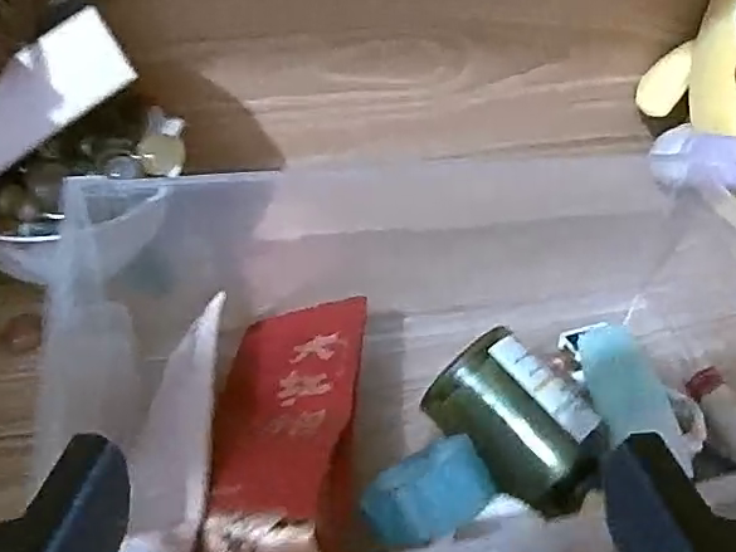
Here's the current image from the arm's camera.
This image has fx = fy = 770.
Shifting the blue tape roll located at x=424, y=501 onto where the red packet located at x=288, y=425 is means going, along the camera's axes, 42 millimetres to the left, 17 millimetres up and 26 millimetres forward.
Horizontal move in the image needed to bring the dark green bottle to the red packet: left.
